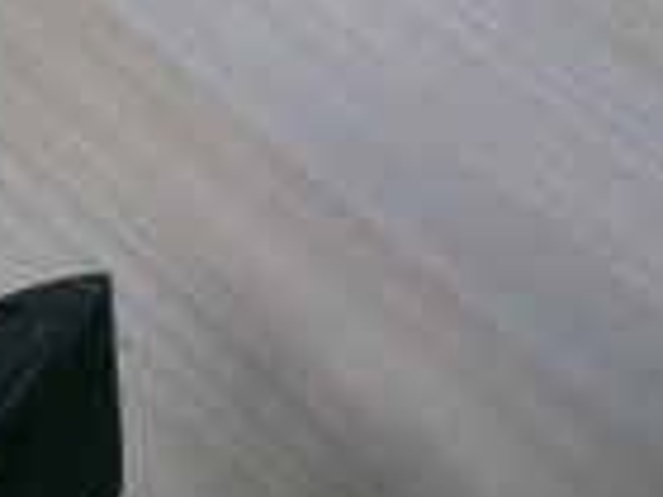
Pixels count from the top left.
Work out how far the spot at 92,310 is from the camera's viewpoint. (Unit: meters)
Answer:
0.089m
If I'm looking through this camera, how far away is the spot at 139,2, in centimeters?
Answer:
14.9cm
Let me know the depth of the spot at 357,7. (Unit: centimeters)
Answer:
14.3cm
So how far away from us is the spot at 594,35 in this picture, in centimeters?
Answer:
13.7cm
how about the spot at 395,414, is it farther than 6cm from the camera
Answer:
Yes
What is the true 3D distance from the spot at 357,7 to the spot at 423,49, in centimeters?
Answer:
1.2cm
